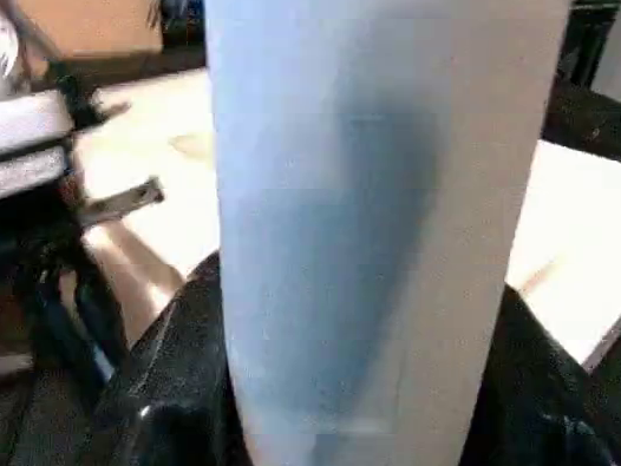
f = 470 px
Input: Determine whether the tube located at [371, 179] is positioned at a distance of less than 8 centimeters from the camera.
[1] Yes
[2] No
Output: 1
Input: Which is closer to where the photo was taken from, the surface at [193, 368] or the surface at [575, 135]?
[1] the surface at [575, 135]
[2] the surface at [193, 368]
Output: 2
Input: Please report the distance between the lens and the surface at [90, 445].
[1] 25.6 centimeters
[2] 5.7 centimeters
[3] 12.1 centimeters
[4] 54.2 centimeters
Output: 2
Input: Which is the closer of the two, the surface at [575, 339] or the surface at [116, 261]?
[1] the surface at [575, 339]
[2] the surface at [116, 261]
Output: 1
